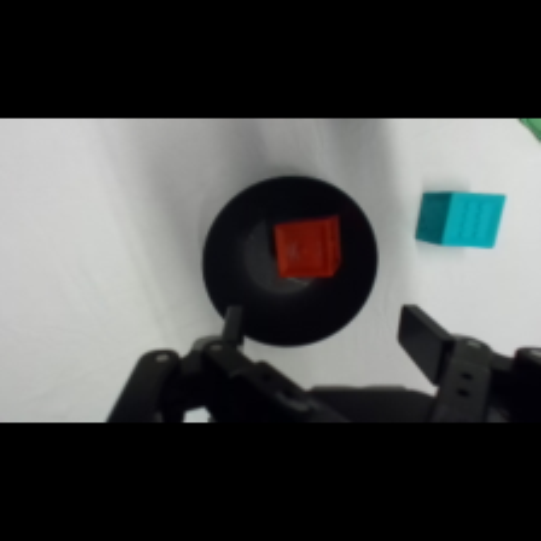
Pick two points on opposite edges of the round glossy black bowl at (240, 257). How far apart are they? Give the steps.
Real span: about 17.0 cm
Edge pixels: (204, 260), (375, 260)
Span in pixels = 375 - 204 = 171 px
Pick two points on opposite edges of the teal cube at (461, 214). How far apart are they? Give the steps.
Real span: about 5.0 cm
Edge pixels: (459, 244), (463, 193)
Span in pixels = sqrt((463 - 459)^2 + (244 - 193)^2) = 51 px
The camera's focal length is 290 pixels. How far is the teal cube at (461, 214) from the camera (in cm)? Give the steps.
Distance from the camera = focal length * real span / span in pixels = 290 * 5.0 / 51 = 28.4 cm
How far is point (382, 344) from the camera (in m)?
0.377
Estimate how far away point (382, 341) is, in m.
0.376
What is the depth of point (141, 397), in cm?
8.4
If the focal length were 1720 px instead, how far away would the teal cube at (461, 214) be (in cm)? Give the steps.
Distance from the camera = focal length * real span / span in pixels = 1720 * 5.0 / 51 = 168.6 cm
